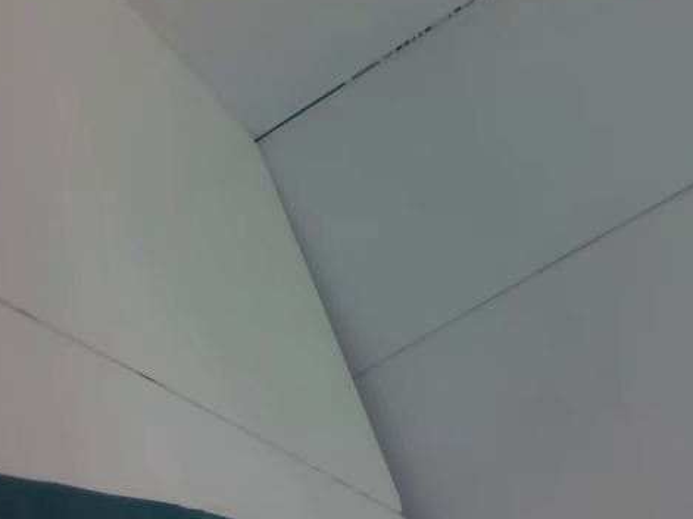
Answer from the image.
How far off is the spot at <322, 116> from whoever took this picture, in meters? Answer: Looks like 1.201m.
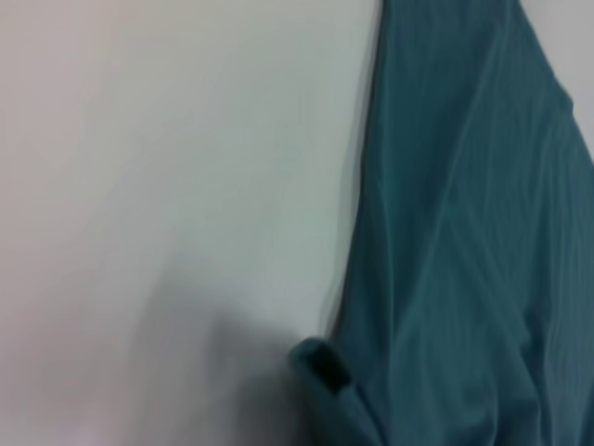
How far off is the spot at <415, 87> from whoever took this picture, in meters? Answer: Looks like 0.359m.
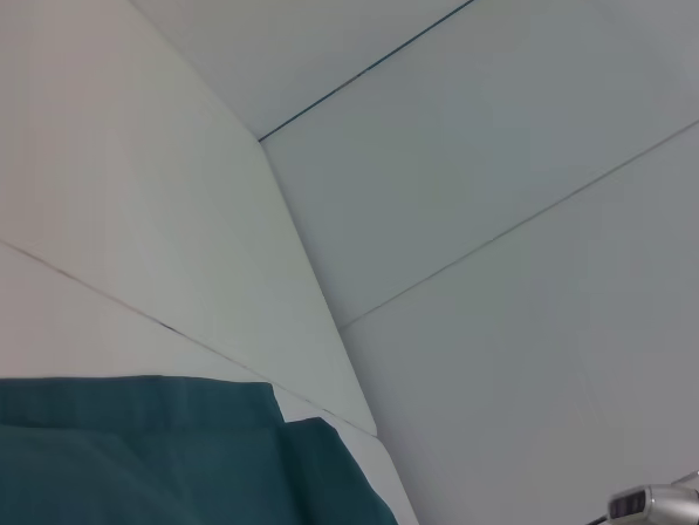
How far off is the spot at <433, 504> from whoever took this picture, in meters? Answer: Looks like 0.909m.
